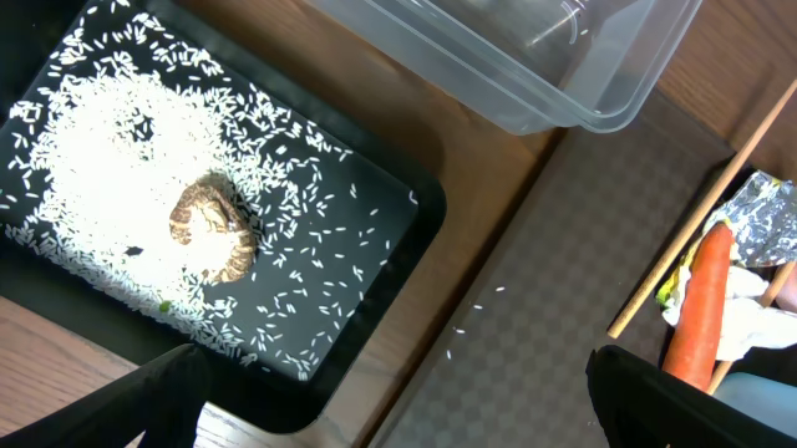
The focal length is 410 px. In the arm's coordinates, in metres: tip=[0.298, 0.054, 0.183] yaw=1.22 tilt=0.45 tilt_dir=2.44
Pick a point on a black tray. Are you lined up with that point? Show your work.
Black tray: at (372, 269)
Going straight down, the gripper lands at: (354, 263)
Gap right in the image ≈ 0.012 m
Gap up in the image ≈ -0.004 m
Image right, in the arm's axes = (cos(yaw), sin(yaw)) = (cos(1.22), sin(1.22)) = (0.344, 0.939)
Image up, in the arm's axes = (-sin(yaw), cos(yaw)) = (-0.939, 0.344)
Move = gap right * image right + gap up * image up = 0.012 * (0.344, 0.939) + (-0.004) * (-0.939, 0.344) = (0.008, 0.010) m
Goal = tip + move = (0.298, 0.054) + (0.008, 0.010) = (0.306, 0.064) m
Distance to move = sqrt(0.008^2 + 0.010^2) = 0.013 m
Lined up (within 0.02 m)? 0.013 < 0.02, so yes
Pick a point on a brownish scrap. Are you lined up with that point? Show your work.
Brownish scrap: at (214, 227)
Going straight down, the gripper lands at: (354, 263)
Gap right in the image ≈ -0.086 m
Gap up in the image ≈ 0.026 m
Image right, in the arm's axes = (cos(yaw), sin(yaw)) = (cos(1.22), sin(1.22)) = (0.344, 0.939)
Image up, in the arm's axes = (-sin(yaw), cos(yaw)) = (-0.939, 0.344)
Move = gap right * image right + gap up * image up = -0.086 * (0.344, 0.939) + 0.026 * (-0.939, 0.344) = (-0.054, -0.072) m
Goal = tip + move = (0.298, 0.054) + (-0.054, -0.072) = (0.244, -0.018) m
Distance to move = sqrt((-0.054)^2 + (-0.072)^2) = 0.090 m
Lined up (within 0.02 m)? 0.090 >= 0.02, so no
